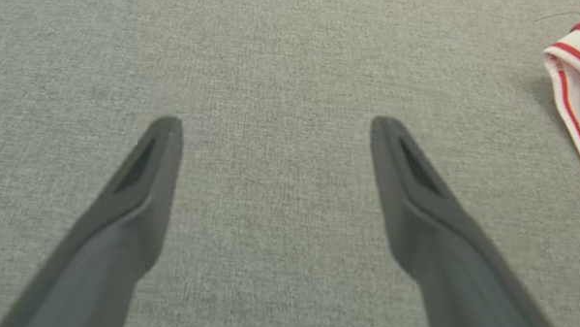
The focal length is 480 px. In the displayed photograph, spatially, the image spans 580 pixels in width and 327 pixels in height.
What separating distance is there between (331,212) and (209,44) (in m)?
0.11

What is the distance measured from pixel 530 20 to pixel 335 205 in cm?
20.1

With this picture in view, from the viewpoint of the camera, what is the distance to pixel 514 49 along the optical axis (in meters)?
0.28

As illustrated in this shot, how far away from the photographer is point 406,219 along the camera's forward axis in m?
0.08

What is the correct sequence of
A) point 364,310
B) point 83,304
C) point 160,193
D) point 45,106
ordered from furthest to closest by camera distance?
point 45,106 > point 364,310 > point 160,193 > point 83,304

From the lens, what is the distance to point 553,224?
207mm

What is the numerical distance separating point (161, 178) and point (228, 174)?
0.356 feet

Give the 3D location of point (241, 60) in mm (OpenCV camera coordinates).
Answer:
(-25, -52, 235)

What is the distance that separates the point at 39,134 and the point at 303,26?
0.484ft

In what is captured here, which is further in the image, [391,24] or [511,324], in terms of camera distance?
[391,24]

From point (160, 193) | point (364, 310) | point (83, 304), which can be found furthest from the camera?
point (364, 310)

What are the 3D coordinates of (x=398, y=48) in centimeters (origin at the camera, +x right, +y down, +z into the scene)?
(6.0, -6.4, 26.1)

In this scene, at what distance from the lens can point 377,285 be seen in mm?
182

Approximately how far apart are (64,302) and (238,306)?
0.365 ft

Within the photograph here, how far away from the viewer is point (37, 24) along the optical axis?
233 mm

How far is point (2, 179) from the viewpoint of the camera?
0.18m

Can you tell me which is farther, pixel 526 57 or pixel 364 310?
pixel 526 57

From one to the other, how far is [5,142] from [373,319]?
16.1 centimetres

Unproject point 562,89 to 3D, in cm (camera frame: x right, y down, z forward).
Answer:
(13.7, -3.7, 24.1)

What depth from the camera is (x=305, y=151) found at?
0.21 meters

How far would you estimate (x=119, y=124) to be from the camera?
0.20 metres

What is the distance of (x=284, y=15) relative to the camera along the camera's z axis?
26.5 cm

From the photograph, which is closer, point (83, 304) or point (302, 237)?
point (83, 304)
